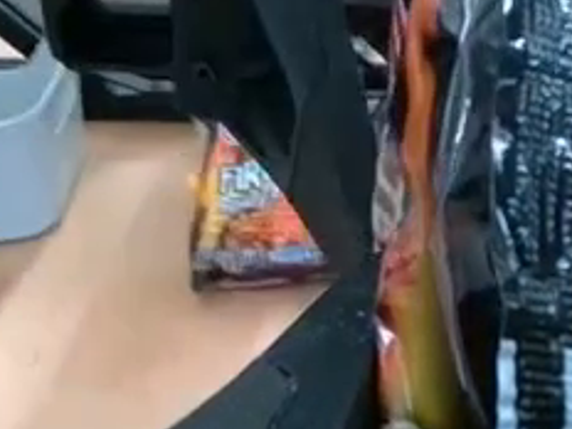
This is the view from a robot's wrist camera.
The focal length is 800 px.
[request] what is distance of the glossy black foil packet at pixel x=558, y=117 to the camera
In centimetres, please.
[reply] 7.8
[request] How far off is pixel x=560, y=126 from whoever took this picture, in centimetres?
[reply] 7.8
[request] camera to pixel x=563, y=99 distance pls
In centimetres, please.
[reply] 7.9
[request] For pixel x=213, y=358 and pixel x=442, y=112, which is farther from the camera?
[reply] pixel x=213, y=358
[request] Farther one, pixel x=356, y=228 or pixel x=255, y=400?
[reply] pixel x=356, y=228
